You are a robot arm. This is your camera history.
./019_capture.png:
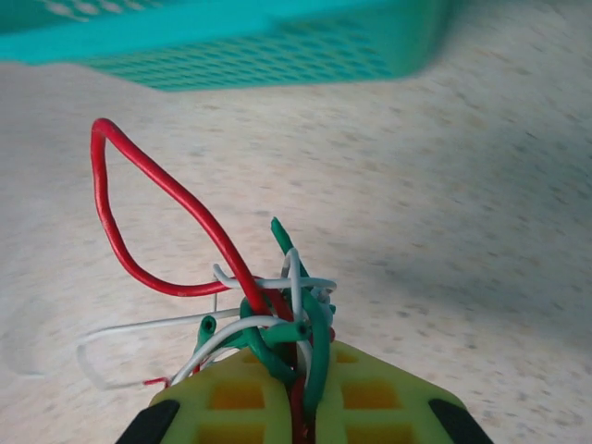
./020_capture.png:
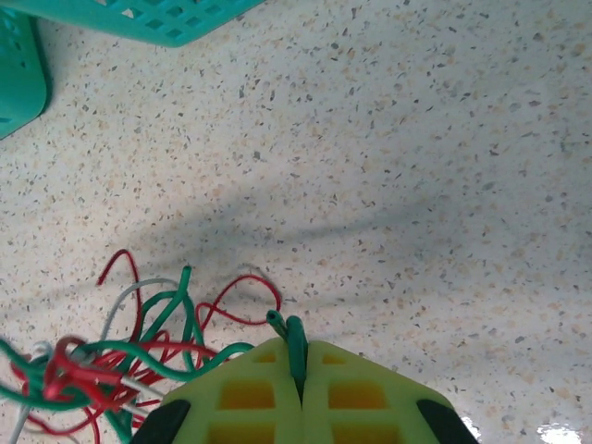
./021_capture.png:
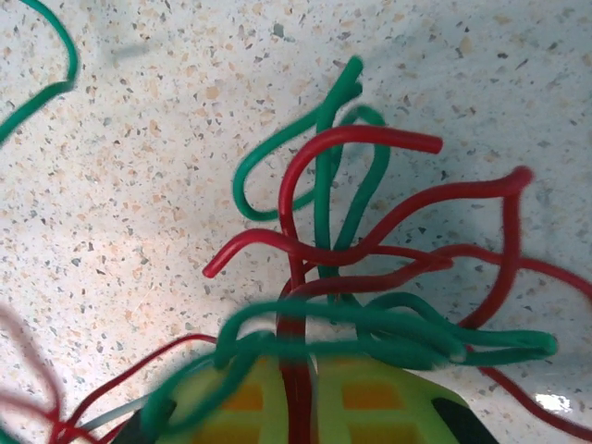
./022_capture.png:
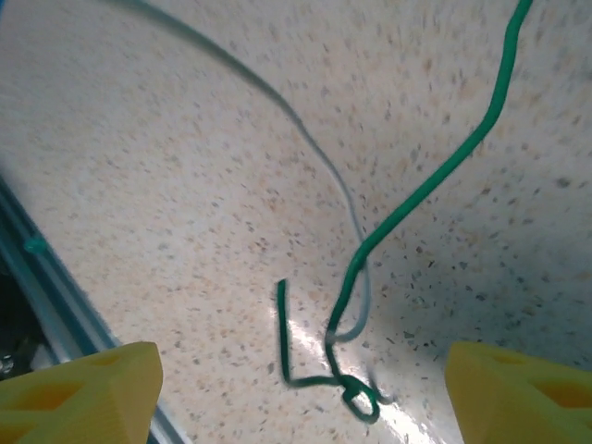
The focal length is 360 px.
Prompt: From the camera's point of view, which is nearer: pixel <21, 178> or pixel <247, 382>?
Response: pixel <247, 382>

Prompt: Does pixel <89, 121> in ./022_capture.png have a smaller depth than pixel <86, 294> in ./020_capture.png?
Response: no

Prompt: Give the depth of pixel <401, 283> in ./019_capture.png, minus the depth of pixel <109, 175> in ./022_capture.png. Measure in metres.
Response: -0.076m

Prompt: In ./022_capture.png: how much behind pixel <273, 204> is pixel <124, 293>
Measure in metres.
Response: 0.050m

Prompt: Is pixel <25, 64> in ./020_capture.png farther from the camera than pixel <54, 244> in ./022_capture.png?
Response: no

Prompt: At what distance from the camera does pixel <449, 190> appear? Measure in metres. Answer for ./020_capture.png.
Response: 0.143m

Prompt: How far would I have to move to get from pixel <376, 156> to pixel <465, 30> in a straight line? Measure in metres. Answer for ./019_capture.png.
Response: 0.079m

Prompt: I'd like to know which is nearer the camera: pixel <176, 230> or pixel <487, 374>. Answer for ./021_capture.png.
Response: pixel <487, 374>

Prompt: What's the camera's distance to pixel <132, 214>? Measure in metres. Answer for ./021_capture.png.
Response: 0.126m

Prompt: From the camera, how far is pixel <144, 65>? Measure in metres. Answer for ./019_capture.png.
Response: 0.198m

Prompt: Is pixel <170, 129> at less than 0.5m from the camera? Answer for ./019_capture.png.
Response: yes

